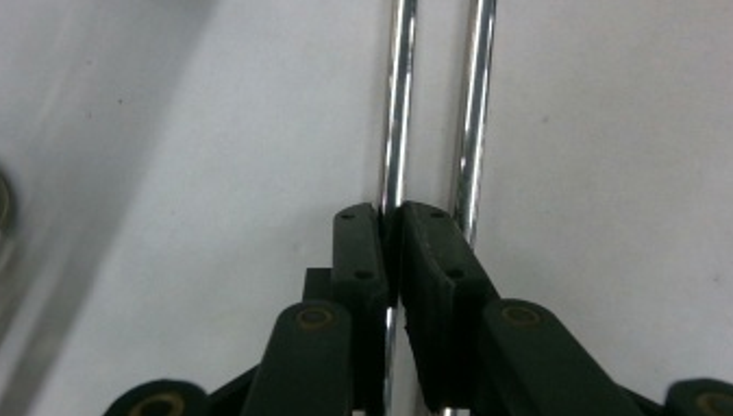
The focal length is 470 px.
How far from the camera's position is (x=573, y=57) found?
110mm

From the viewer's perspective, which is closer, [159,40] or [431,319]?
[431,319]

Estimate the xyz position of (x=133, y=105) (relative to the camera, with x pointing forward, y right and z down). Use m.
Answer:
(0.105, -0.053, -0.023)

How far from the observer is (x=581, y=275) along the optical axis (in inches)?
4.47

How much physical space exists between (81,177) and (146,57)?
0.103 ft

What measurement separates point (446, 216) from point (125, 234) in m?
0.073

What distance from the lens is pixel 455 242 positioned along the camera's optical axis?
82 mm

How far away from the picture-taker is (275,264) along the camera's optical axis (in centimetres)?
11.0

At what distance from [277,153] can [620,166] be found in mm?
80

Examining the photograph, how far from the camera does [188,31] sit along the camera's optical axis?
0.343 ft

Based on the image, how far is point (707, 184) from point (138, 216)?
0.438ft

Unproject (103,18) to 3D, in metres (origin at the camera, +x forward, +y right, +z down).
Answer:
(0.103, -0.059, -0.042)

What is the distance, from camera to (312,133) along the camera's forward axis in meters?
0.108

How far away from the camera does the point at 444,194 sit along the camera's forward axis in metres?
0.109

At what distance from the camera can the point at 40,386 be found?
10.8cm

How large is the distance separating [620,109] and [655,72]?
0.012 m

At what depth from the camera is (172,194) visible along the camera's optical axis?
107 millimetres

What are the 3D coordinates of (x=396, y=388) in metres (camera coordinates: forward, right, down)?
(0.100, 0.006, 0.038)

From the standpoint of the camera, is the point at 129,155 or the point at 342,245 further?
the point at 129,155

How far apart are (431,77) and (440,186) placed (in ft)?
0.082

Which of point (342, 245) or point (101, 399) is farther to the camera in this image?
point (101, 399)
